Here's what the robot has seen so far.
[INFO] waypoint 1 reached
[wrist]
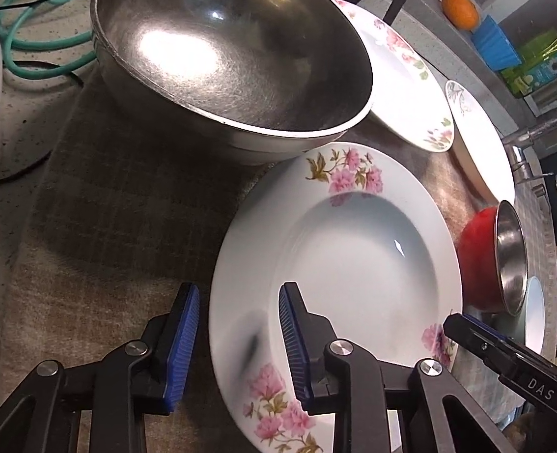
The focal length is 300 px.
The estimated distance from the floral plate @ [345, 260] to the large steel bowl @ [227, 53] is 13.8 cm.
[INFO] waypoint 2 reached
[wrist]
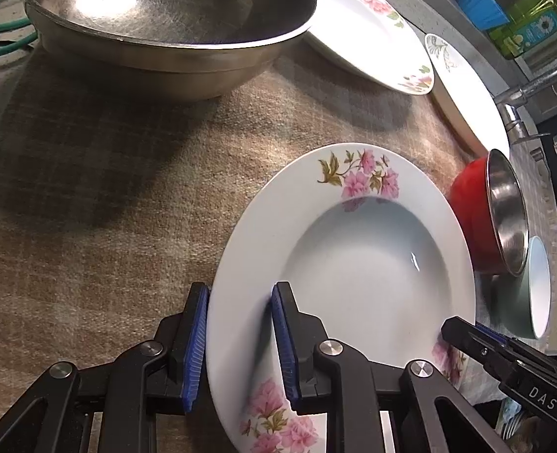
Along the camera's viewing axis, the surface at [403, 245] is 18.9 cm out.
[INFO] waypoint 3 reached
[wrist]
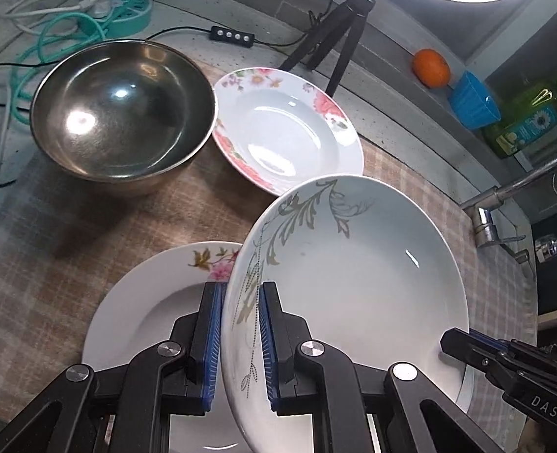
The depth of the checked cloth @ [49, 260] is 18.8 cm.
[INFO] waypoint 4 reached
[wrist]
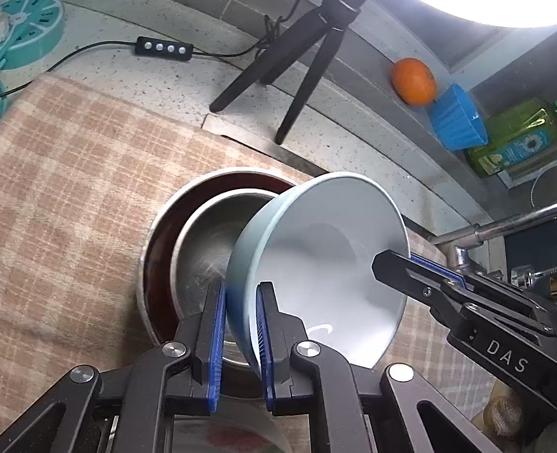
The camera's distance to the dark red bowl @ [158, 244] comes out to 15.0 cm.
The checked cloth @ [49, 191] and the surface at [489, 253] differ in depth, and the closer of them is the checked cloth @ [49, 191].
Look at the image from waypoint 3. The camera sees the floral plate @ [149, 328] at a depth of 19.7 cm.
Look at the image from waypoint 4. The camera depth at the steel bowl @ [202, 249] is 18.1 cm.
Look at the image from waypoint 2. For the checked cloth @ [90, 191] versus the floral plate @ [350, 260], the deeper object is the floral plate.
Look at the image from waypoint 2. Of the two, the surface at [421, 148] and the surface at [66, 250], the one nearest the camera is the surface at [66, 250].
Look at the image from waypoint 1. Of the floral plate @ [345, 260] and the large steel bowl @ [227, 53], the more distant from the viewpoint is the floral plate.
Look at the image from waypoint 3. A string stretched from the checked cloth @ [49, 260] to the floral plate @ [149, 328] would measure 9.9 cm.
